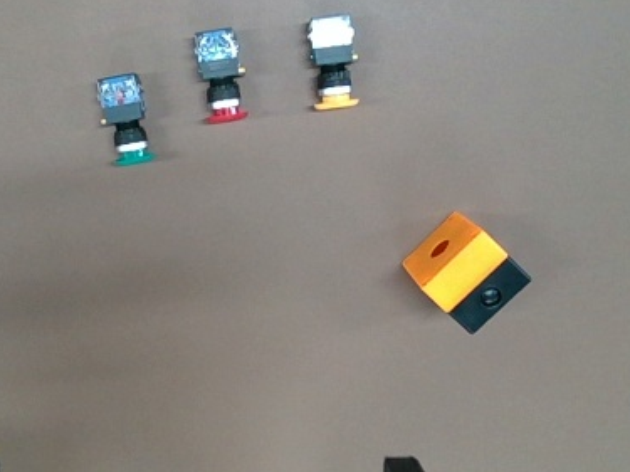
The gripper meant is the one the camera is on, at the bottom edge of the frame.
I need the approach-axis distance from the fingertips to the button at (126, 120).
0.415 m along the approach axis.

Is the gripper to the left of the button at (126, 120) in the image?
No

